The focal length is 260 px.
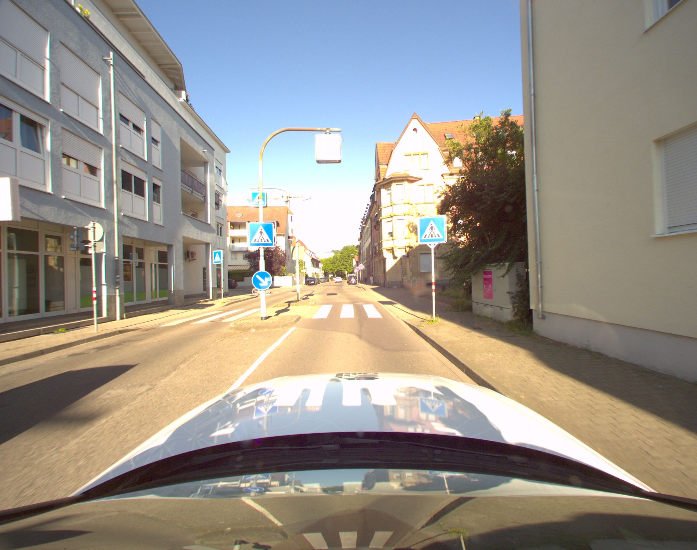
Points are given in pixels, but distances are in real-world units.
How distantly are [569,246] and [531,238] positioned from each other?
100cm

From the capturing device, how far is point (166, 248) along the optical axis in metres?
13.9

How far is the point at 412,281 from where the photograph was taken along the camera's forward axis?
25.7 m

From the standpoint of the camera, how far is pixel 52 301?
9889 mm

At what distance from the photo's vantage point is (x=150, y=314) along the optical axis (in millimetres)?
11962

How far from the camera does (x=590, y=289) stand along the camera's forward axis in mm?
4494

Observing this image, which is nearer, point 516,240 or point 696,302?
point 696,302

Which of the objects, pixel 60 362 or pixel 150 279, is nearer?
pixel 60 362

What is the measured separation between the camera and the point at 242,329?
7483 millimetres

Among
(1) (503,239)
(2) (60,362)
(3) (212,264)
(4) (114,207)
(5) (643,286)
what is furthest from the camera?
(3) (212,264)

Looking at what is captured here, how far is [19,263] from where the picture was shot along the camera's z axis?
28.8ft

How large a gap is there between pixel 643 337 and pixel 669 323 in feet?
1.40

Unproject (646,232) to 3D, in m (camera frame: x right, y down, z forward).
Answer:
(4.08, -0.56, 3.63)

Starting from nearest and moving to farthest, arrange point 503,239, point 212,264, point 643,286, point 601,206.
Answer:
1. point 643,286
2. point 601,206
3. point 503,239
4. point 212,264

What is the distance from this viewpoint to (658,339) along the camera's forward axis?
139 inches

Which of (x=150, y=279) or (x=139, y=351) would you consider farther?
(x=150, y=279)

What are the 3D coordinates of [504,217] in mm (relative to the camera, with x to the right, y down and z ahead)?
(4889, -1778, 8429)

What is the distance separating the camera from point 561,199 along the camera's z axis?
501 centimetres

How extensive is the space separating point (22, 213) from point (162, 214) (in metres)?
7.04

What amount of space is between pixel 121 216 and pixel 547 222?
14.4 m

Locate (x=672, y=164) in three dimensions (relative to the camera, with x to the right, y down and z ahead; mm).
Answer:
(4151, -1401, 3394)

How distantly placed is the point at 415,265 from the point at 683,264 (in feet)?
74.2

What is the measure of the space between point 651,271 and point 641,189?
3.74 ft
